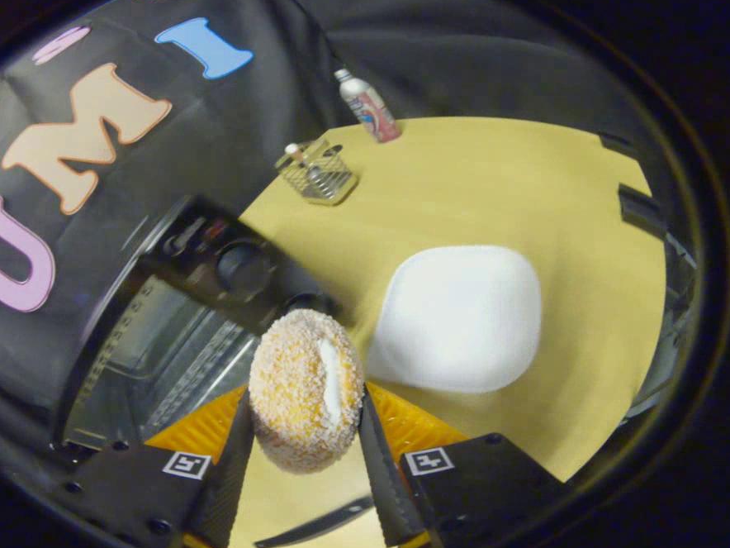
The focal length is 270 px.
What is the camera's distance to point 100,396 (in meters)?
0.175

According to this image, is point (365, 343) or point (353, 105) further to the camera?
point (353, 105)

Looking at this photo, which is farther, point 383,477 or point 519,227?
point 519,227

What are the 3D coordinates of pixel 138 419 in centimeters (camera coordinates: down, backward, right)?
(21.5, -20.0, -27.4)

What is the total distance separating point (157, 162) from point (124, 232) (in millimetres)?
200

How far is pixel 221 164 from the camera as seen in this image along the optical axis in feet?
1.740

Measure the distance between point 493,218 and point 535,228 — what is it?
0.050 m

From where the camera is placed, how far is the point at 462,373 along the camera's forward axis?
0.185 metres

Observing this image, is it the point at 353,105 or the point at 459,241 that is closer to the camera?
the point at 459,241

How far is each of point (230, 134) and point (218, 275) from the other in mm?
583

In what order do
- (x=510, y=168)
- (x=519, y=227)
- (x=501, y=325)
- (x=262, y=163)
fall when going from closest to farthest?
(x=501, y=325)
(x=519, y=227)
(x=510, y=168)
(x=262, y=163)

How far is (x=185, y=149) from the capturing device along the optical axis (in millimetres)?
452

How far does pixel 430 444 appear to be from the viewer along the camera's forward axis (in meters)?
0.078

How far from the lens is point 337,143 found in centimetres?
59.4

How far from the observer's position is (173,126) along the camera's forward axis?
40.5 cm

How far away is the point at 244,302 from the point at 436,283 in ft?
0.546

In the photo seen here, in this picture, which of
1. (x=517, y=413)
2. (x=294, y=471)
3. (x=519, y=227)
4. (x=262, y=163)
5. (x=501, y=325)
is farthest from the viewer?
(x=262, y=163)

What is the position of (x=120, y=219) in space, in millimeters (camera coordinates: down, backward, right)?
(-151, -400, -521)

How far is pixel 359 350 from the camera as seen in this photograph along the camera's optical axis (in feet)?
0.808

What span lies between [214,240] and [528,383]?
24.1cm

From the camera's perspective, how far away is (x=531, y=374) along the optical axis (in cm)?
16.0

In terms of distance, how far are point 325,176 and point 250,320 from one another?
29.8 cm

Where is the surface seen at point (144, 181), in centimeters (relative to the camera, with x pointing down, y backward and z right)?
(-24.8, -41.0, -46.5)
